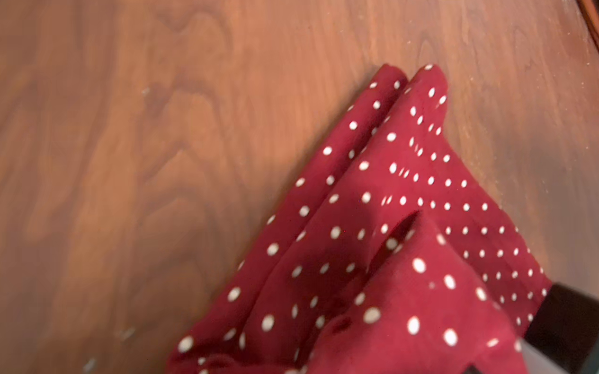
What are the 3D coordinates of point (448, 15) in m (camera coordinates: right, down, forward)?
(0.104, -0.112, 0.211)

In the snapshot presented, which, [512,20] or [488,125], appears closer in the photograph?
[488,125]

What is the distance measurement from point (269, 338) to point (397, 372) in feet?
0.153

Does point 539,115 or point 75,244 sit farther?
point 539,115

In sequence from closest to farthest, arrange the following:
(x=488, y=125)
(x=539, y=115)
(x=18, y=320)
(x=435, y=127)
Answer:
(x=18, y=320)
(x=435, y=127)
(x=488, y=125)
(x=539, y=115)

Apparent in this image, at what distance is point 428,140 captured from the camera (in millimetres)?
158

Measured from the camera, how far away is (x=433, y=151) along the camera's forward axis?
160mm

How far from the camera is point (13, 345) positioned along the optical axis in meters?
0.085

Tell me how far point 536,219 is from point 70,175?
25.3 cm

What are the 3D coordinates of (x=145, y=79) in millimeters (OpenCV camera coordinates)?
(-51, -34, 113)

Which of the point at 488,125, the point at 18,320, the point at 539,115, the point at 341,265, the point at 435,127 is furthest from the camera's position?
the point at 539,115

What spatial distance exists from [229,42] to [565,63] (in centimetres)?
34.4

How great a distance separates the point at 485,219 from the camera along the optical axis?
0.546 feet

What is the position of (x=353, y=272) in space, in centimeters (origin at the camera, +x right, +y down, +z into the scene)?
(2.1, 3.0, 11.6)

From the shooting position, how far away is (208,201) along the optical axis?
0.112 meters

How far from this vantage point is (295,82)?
0.140 metres

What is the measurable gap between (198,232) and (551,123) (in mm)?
291

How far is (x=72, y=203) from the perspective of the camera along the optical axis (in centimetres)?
9.7

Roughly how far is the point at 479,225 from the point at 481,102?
89 millimetres

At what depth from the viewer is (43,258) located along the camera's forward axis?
0.300 feet

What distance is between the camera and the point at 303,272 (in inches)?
4.35

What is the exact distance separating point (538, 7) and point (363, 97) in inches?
11.19

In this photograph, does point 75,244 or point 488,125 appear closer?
point 75,244
